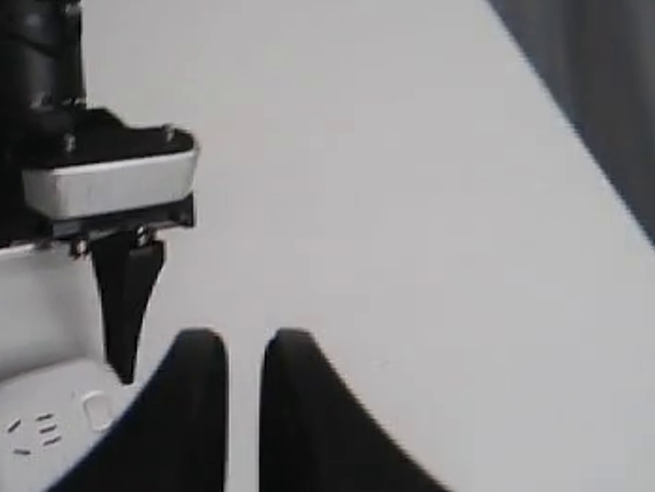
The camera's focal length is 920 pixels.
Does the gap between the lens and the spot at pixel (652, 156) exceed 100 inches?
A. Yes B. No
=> B.
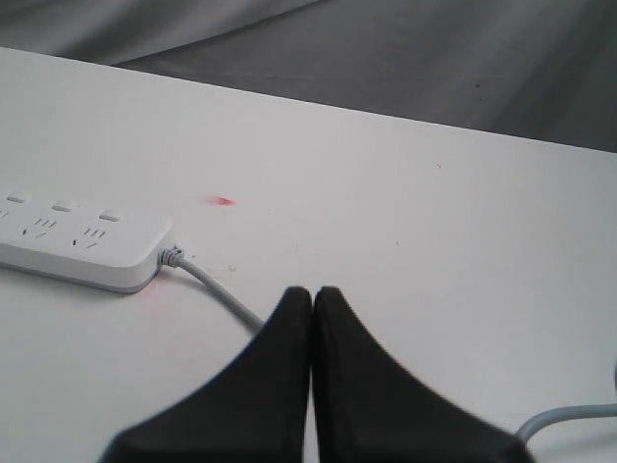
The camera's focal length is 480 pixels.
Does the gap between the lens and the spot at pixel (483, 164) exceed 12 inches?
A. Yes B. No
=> A.
